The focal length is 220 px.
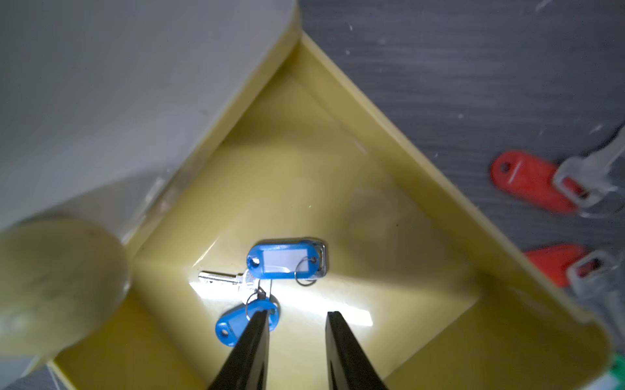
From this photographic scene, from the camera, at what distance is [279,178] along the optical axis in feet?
0.492

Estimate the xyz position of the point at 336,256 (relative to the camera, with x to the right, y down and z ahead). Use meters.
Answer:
(0.023, 0.038, 0.145)

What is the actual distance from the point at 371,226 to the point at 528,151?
3.81 inches

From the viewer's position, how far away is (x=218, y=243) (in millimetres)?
159

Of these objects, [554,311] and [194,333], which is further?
[194,333]

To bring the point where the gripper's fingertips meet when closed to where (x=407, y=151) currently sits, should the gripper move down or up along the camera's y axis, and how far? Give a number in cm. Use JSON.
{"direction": "up", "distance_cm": 6.6}

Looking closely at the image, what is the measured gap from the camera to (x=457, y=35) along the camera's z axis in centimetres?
13.0

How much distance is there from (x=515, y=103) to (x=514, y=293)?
3.89 inches

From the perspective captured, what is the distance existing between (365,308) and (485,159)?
0.369 feet

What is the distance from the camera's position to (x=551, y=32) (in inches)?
4.80

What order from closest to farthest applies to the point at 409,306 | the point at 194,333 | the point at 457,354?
the point at 457,354 → the point at 409,306 → the point at 194,333

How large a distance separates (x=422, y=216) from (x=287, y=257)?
0.089 m

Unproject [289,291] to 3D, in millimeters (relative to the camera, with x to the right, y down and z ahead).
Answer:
(-9, 62, 151)

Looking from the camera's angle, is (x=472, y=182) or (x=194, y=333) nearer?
(x=472, y=182)

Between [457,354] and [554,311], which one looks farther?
[457,354]

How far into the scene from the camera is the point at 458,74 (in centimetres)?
13.0

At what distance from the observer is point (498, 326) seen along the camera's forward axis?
0.110m

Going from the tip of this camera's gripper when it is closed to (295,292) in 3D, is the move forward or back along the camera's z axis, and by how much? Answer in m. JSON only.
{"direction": "forward", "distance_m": 0.056}

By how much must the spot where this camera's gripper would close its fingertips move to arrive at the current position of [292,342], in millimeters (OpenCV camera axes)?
(-7, 44, 57)

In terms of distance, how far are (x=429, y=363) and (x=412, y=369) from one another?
0.040ft

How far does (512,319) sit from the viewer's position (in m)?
0.107

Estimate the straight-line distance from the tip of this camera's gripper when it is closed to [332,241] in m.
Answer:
0.059

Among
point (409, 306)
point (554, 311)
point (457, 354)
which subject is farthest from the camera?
point (409, 306)

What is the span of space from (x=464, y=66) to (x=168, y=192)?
16.8cm

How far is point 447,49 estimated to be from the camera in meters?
0.131

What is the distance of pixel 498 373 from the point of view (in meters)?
0.095

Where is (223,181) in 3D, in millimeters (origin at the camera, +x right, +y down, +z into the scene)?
(-57, -10, 156)
